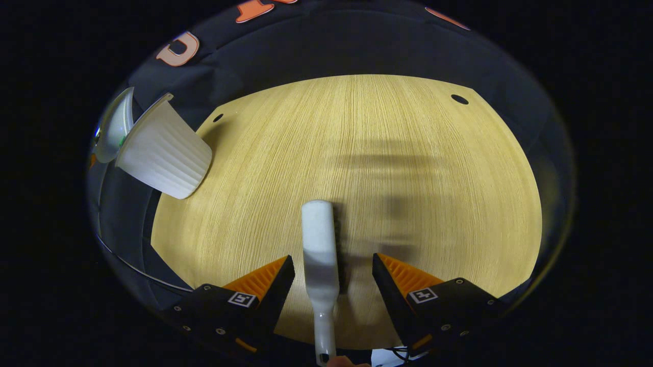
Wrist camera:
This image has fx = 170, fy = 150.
The spot at pixel <229, 232> lies at roughly twenty-four centimetres from the camera.
In camera coordinates, the spot at pixel <316, 269> has a depth of fifteen centimetres.
The depth at the spot at pixel <432, 106> is twenty-eight centimetres.
In the comparison between the spot at pixel <227, 140> and the spot at pixel <369, 240>, the closer to the camera is the spot at pixel <369, 240>.
Of the spot at pixel <352, 254> and the spot at pixel <234, 181>, the one sitting further away is the spot at pixel <234, 181>.
In the real scene, the spot at pixel <352, 254> and the spot at pixel <234, 181> are separated by twenty-seven centimetres, point to point.
